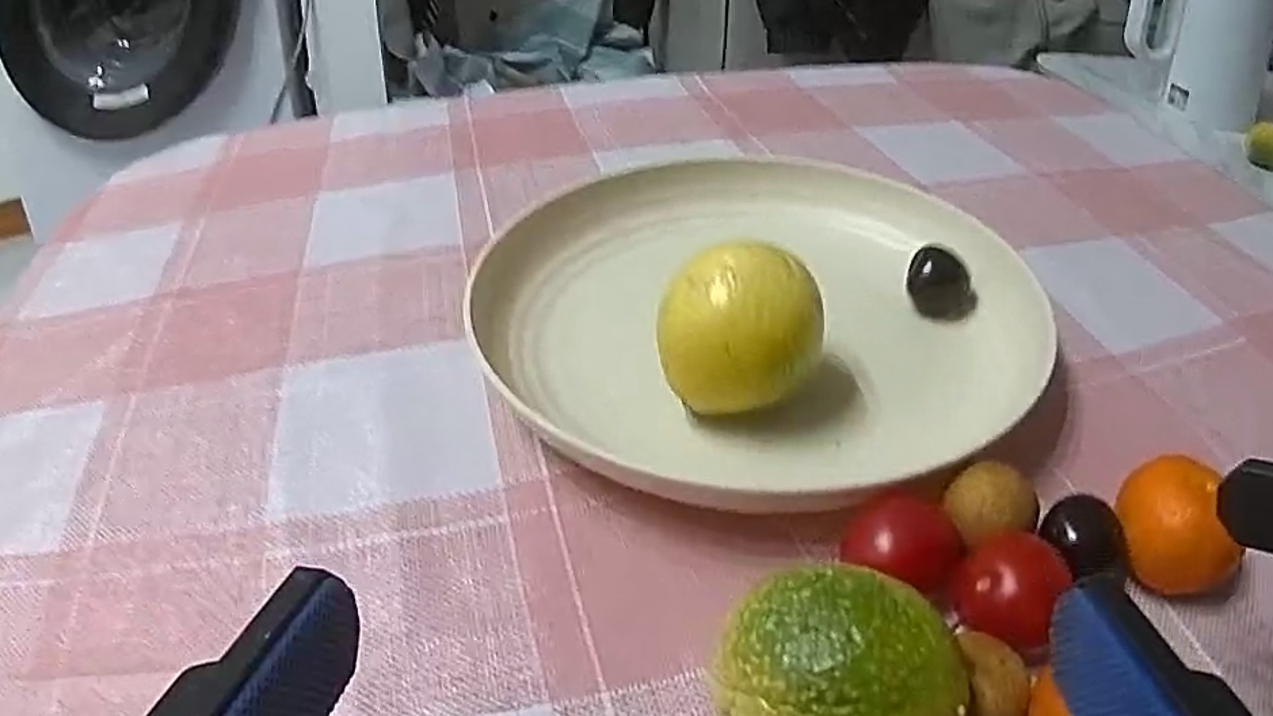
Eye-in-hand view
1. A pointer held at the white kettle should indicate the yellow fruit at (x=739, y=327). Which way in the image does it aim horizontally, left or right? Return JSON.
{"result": "left"}
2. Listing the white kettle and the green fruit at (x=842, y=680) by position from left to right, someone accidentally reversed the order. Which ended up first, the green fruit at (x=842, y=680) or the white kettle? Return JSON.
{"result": "the white kettle"}
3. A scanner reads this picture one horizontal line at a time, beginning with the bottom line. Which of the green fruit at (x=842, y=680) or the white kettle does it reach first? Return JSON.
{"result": "the green fruit"}
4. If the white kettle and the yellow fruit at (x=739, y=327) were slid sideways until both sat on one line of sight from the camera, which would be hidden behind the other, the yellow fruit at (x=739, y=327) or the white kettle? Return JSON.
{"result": "the white kettle"}
